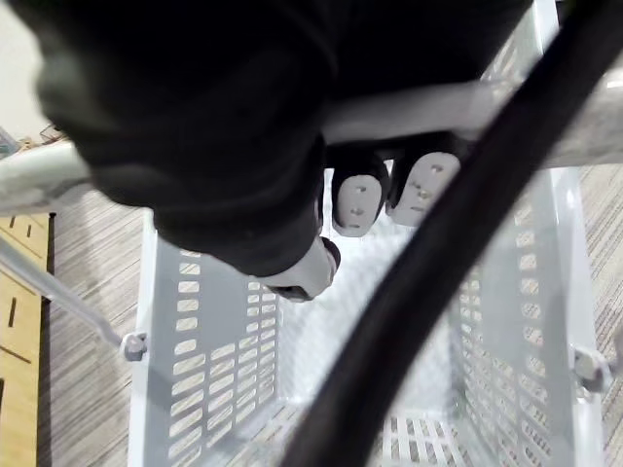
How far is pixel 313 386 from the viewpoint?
360mm

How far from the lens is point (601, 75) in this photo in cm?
5.1

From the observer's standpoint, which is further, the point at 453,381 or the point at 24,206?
the point at 453,381

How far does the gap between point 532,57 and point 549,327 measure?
0.138 meters

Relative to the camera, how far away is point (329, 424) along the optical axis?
0.162 feet

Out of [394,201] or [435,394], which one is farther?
[435,394]

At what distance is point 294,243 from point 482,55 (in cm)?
6.3

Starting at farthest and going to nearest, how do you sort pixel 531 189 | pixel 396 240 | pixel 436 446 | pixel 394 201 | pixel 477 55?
pixel 396 240 > pixel 436 446 > pixel 531 189 > pixel 394 201 > pixel 477 55

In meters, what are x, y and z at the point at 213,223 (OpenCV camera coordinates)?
(-0.020, -0.005, 0.066)

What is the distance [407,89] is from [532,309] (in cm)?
16.0

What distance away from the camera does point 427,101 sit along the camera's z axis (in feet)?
0.244

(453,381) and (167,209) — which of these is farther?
(453,381)

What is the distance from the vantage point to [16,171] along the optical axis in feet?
0.249

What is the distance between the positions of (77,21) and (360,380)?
67 millimetres

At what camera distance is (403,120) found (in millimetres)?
77

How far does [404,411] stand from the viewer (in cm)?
32.0

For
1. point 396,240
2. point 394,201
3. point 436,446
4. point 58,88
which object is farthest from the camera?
point 396,240

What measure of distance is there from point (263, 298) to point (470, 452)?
0.245m

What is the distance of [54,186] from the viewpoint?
0.077 metres

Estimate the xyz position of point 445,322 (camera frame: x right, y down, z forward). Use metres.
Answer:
(0.161, 0.088, 0.334)

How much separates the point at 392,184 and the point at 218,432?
0.262m

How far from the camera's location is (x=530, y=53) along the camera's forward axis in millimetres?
147

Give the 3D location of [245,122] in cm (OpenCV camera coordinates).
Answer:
(-1.0, -2.1, 5.1)
